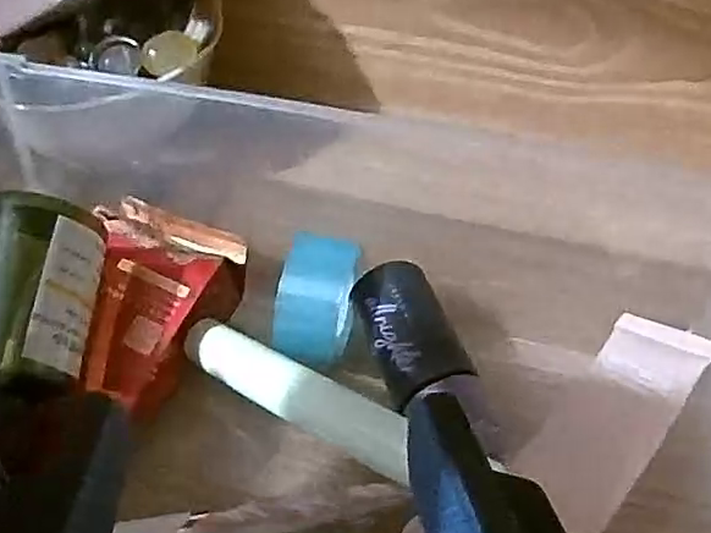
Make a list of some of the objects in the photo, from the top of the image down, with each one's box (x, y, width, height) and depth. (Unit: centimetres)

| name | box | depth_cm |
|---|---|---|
| red packet | [83, 198, 164, 223] | 23.2 |
| blue tape roll | [271, 231, 92, 137] | 21.9 |
| black cylindrical bottle | [352, 260, 123, 151] | 21.2 |
| white squeeze tube | [186, 322, 222, 163] | 18.8 |

